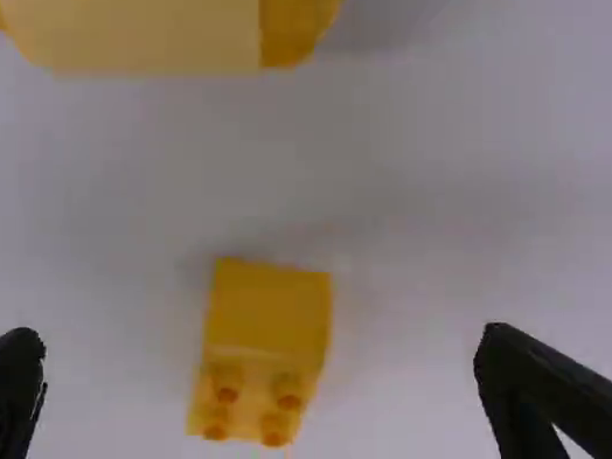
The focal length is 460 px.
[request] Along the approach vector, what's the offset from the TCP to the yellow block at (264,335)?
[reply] 13 millimeters
